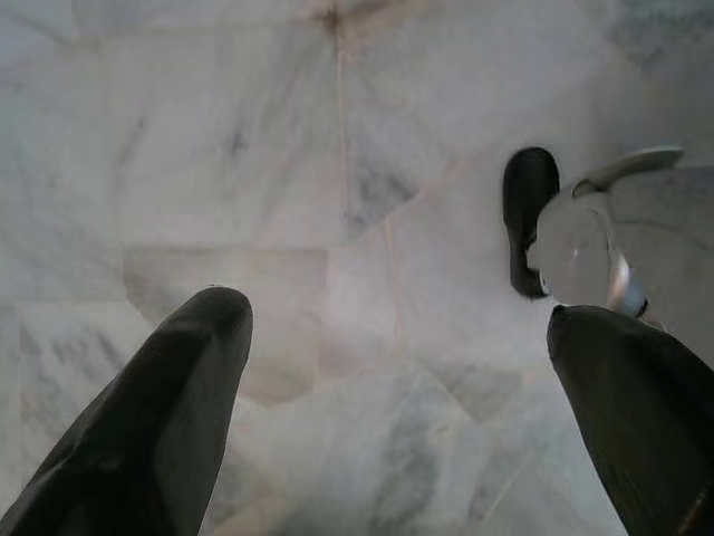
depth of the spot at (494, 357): 63.4 cm.
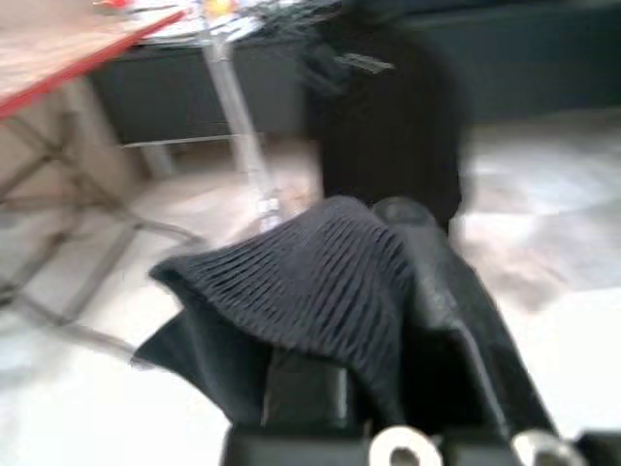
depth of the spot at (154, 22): 98.5 cm.
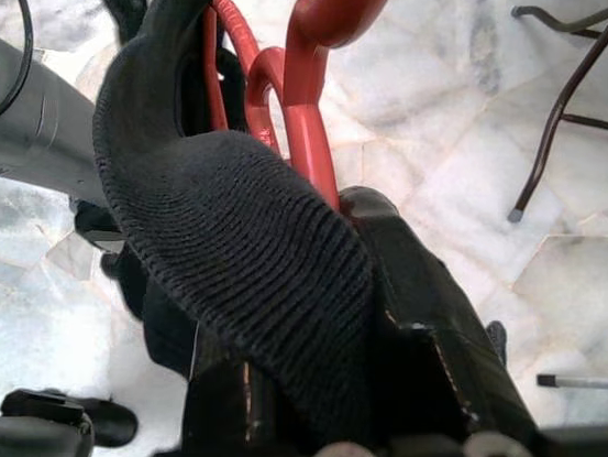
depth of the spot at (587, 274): 98.8 cm.
